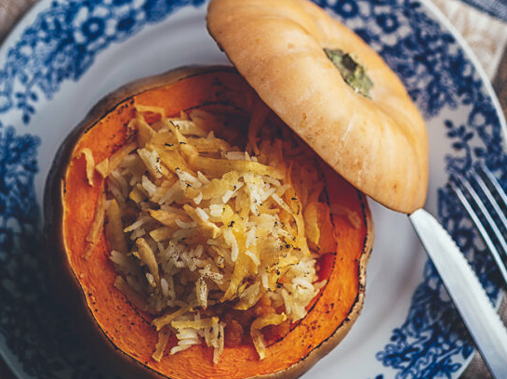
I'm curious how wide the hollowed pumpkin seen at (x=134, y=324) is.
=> 135 mm
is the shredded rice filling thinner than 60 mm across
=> no
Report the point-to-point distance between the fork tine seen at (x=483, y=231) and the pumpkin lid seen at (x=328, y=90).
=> 105 mm
